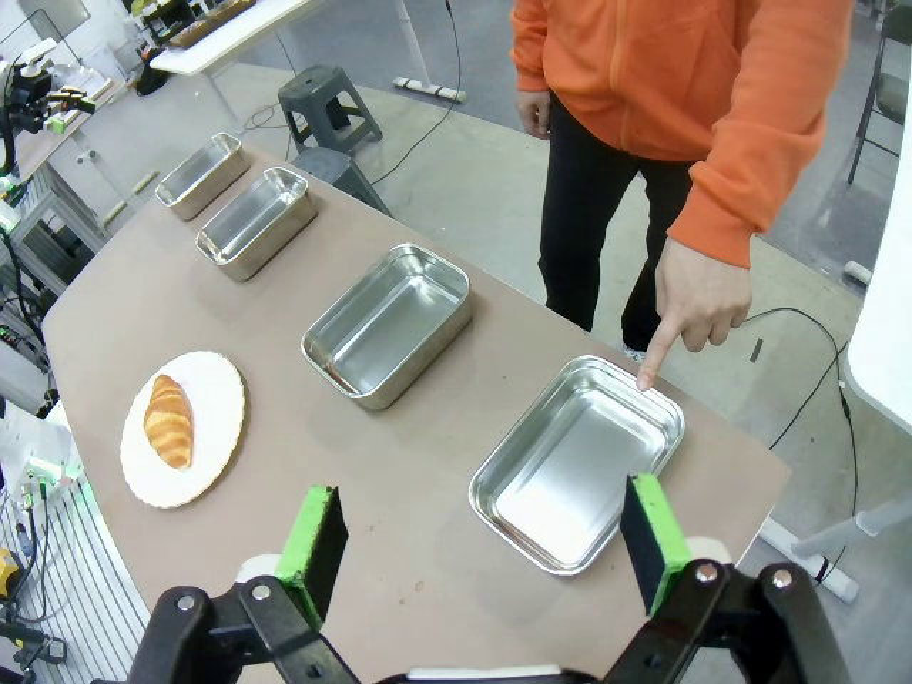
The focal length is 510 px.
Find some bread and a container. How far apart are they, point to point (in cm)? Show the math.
Bread: pixel (168, 419), depth ≈ 58.1 cm
Container: pixel (375, 341), depth ≈ 61.3 cm
Difference across the image ≈ 28.7 cm
Depth difference = 61.3 - 58.1 = 3.2 cm
Total distance = sqrt(difference across the image^2 + depth difference^2) = sqrt(28.7^2 + 3.2^2) = 28.9 cm
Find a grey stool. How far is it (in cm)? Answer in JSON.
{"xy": [311, 93], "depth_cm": 190.5}
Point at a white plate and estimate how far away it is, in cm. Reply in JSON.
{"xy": [207, 376], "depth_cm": 64.2}
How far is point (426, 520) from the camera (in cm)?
49.0
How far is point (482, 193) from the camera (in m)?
1.996
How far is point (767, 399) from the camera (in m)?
1.302
